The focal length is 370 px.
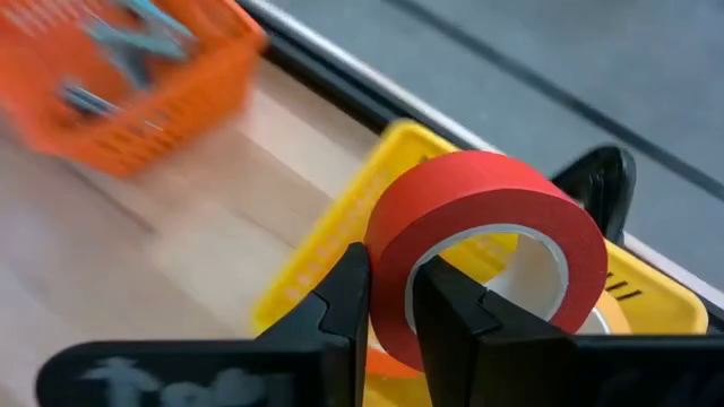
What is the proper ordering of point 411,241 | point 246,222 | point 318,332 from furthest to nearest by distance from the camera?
1. point 246,222
2. point 411,241
3. point 318,332

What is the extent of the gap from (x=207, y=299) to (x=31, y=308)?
0.082 m

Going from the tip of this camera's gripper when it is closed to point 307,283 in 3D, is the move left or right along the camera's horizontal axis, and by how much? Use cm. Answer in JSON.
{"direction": "left", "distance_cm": 3.2}

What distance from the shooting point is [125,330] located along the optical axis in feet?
0.582

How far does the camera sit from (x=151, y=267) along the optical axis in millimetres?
191

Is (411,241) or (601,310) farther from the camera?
(601,310)

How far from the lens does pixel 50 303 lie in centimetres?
17.8

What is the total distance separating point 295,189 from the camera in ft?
0.713

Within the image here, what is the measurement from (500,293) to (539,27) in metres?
1.344

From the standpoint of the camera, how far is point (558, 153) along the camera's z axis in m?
0.995

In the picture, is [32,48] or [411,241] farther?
[32,48]

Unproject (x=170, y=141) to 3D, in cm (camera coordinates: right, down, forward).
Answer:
(-10.8, -3.4, 20.9)

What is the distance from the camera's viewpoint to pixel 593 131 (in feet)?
3.418

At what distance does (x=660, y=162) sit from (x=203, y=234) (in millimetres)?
1247

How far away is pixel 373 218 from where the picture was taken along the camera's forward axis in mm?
106

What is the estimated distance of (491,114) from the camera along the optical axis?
102.8cm

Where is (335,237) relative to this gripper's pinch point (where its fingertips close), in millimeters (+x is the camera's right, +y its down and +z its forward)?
(-21, -3, 49)

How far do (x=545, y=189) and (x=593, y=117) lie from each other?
1190 millimetres

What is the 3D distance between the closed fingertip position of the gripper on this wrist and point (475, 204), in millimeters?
33

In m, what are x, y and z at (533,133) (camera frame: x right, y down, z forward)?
(0.479, -0.188, 1.015)

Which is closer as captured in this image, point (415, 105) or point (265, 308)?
point (265, 308)

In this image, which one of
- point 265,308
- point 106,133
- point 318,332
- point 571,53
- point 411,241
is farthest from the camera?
point 571,53

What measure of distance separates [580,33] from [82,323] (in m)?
1.479

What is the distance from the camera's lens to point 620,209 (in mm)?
192

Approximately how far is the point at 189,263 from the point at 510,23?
4.285ft

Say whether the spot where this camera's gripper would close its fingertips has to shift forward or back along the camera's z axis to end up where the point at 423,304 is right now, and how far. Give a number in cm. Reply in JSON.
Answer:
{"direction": "back", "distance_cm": 2.1}

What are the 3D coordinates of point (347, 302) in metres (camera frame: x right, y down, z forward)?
(-0.002, 0.019, 0.071)
